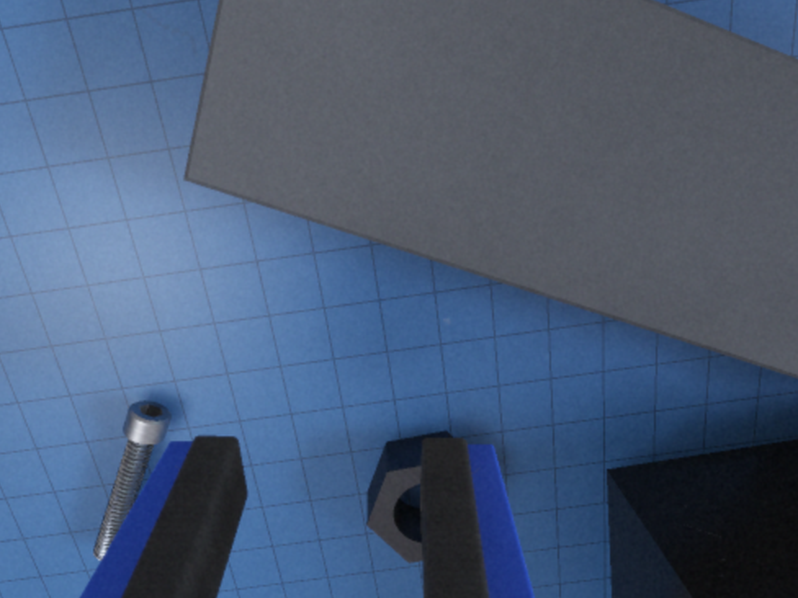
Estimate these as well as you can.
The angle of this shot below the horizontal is 74 degrees.
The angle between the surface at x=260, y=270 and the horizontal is 0 degrees.
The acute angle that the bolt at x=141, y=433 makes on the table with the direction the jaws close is 67 degrees.
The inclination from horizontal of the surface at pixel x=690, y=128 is 0 degrees.
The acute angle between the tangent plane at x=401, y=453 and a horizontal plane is 90 degrees.
